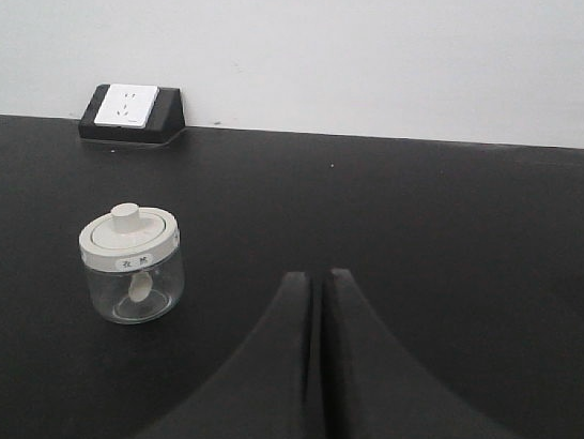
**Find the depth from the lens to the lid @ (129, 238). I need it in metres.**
0.440 metres

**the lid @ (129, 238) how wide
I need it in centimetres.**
8.0 centimetres

